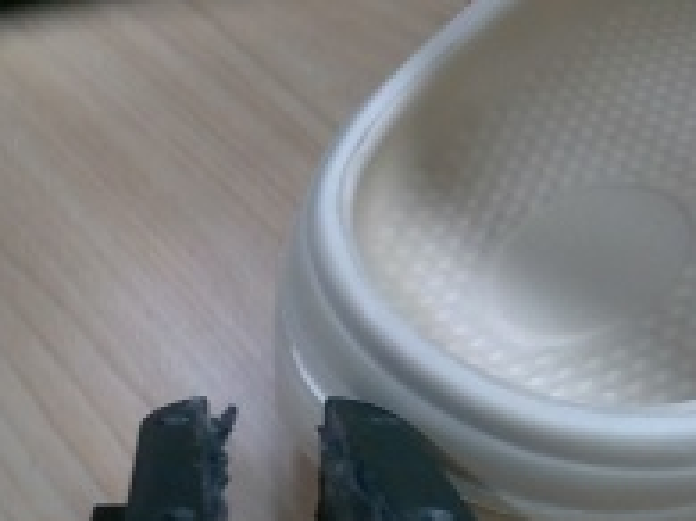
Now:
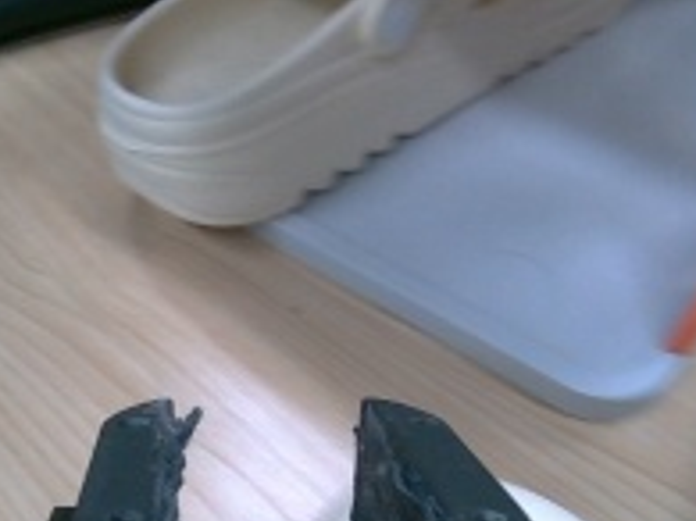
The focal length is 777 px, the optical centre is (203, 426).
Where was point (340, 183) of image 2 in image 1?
out of view
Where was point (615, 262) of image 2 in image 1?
out of view
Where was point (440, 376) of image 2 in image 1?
out of view
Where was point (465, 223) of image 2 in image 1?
out of view
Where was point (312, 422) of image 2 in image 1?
out of view
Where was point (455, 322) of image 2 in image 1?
out of view
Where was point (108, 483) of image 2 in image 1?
on the gripper
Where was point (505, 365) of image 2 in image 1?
out of view
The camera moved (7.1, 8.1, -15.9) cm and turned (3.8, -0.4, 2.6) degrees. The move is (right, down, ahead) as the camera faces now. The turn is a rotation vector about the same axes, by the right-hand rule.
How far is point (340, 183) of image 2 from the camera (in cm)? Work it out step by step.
In image 1: out of view, so can't triangulate
Depth ≈ 30.3 cm
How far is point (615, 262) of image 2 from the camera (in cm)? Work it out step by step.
In image 1: out of view, so can't triangulate
Depth ≈ 26.0 cm
